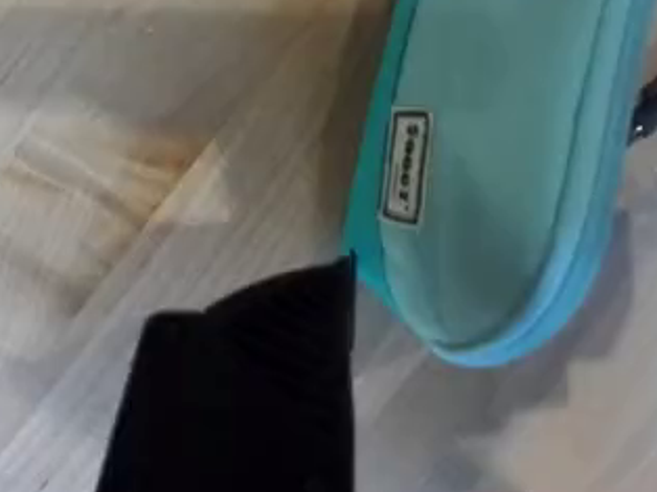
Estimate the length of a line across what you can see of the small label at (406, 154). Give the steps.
Physical span ≈ 3.3 cm
Endpoints: (400, 222), (411, 109)
Span in pixels = √((411 − 400)² + (222 − 109)²) = 114 px
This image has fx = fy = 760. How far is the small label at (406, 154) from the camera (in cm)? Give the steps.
Depth = focal length × physical span / span in pixels = 760 × 3.3 / 114 = 22.0 cm
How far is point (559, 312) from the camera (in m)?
0.191
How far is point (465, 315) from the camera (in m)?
0.207
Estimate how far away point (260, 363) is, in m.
0.131
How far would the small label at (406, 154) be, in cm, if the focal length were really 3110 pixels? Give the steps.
Depth = focal length × physical span / span in pixels = 3110 × 3.3 / 114 = 90.0 cm
